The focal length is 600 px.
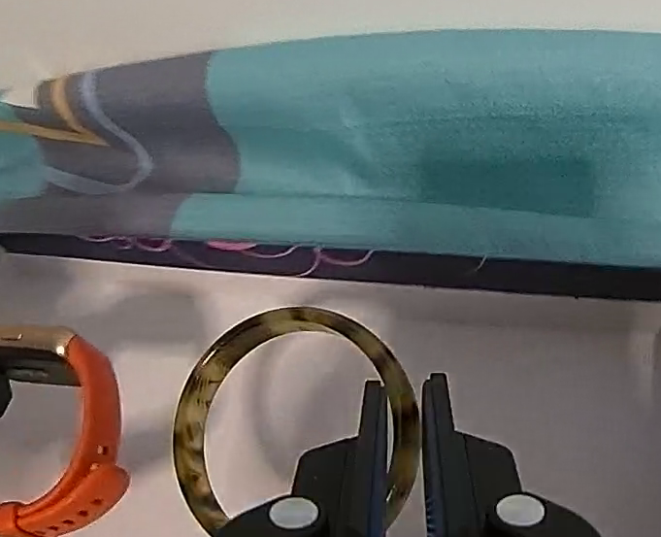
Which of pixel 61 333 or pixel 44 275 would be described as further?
pixel 44 275

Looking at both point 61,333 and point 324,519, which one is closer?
point 324,519

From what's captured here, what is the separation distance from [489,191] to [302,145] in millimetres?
84

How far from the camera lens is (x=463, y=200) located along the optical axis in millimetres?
239

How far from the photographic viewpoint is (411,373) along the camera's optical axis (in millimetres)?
175

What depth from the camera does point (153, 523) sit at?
0.172 metres

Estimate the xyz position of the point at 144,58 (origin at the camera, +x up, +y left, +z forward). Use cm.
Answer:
(10.8, 9.9, 28.6)

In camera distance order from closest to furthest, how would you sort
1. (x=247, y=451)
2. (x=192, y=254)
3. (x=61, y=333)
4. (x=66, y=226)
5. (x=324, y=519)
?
(x=324, y=519) → (x=61, y=333) → (x=247, y=451) → (x=192, y=254) → (x=66, y=226)

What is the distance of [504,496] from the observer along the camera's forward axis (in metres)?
0.081

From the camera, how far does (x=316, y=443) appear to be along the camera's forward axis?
0.561 feet

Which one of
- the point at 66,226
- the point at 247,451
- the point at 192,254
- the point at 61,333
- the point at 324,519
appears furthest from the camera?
the point at 66,226

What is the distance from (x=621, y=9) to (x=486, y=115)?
6.4 cm

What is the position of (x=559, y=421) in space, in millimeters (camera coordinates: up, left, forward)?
(-43, -62, 150)

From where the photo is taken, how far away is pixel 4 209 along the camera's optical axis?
32.9 centimetres

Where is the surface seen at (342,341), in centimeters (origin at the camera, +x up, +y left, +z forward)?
(-2.3, -0.4, 18.9)

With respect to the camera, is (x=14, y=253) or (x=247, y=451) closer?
(x=247, y=451)

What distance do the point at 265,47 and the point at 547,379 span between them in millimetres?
180

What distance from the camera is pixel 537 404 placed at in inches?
6.12

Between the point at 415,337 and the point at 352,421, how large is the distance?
3.3 cm

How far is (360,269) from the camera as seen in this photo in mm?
178

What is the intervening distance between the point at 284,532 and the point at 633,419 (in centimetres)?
11.2

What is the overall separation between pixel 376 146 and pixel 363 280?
3.23 inches

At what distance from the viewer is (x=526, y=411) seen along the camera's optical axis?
15.5 cm
